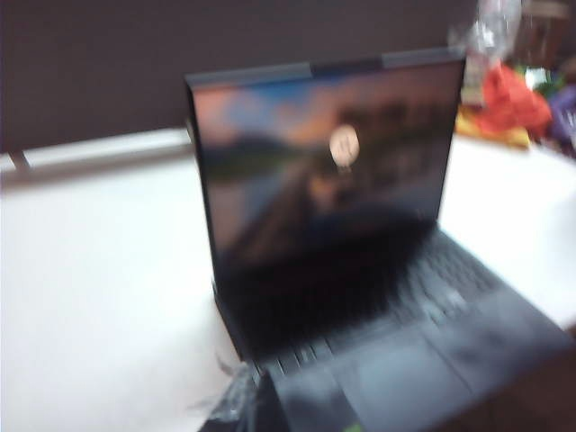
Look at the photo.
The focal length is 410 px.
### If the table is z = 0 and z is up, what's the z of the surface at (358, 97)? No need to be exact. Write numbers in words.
Twenty-three centimetres.

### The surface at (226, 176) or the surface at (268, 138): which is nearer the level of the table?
The surface at (226, 176).

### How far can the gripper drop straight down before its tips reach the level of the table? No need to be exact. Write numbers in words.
Thirty centimetres.

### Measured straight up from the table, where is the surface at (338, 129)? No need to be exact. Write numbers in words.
Twenty centimetres.

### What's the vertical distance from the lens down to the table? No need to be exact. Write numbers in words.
Thirty-nine centimetres.

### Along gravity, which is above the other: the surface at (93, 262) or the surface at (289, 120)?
The surface at (289, 120).

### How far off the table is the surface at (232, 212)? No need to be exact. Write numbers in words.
Twelve centimetres.

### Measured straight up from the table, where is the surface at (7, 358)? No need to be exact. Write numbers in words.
Zero centimetres.

